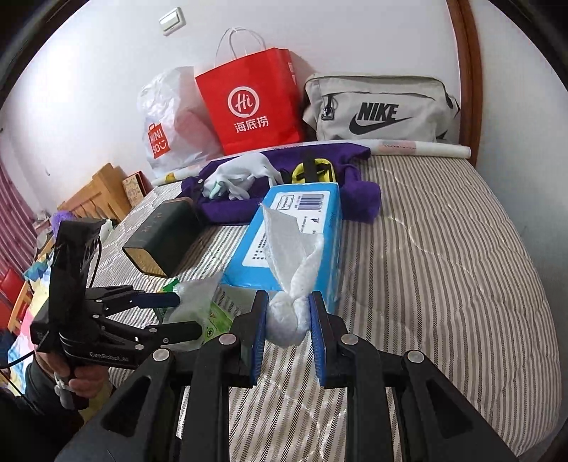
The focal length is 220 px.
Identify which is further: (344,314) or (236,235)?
(236,235)

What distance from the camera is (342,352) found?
0.236 feet

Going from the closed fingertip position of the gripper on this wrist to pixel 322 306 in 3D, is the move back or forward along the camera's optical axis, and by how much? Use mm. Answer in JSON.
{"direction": "back", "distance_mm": 28}

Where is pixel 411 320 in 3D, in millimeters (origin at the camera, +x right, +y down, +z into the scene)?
(116, 73, 173)

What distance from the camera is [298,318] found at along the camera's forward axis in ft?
0.364

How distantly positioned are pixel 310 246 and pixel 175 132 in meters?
0.549

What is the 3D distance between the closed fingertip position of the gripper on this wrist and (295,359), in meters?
0.083

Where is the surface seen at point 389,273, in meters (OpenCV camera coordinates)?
(0.108, 0.033, 0.215)

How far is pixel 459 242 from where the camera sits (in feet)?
0.710

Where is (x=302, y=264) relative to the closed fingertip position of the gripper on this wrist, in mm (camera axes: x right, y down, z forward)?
(8, -23, 9)

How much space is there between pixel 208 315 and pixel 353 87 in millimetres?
497

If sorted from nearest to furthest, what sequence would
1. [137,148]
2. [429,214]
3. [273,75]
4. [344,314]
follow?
[344,314] → [429,214] → [273,75] → [137,148]

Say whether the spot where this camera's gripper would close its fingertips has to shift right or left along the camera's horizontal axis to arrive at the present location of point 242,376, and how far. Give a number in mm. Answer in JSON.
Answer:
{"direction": "left", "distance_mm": 17}

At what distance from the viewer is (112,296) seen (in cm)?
17.5

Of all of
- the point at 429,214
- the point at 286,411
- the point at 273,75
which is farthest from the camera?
the point at 273,75

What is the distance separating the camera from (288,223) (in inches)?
6.26

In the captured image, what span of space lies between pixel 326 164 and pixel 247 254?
9.09 inches

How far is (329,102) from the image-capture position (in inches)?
16.15

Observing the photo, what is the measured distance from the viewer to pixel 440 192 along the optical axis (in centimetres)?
29.1

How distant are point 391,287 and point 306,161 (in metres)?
0.246

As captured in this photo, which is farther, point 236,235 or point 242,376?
point 236,235

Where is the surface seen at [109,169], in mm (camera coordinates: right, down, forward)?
(-887, -362, 765)

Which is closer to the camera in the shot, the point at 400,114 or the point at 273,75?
the point at 400,114

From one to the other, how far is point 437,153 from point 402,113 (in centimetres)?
11.6

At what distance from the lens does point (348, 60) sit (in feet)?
1.333

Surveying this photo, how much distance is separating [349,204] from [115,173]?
112.7 centimetres

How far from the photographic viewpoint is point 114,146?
0.719m
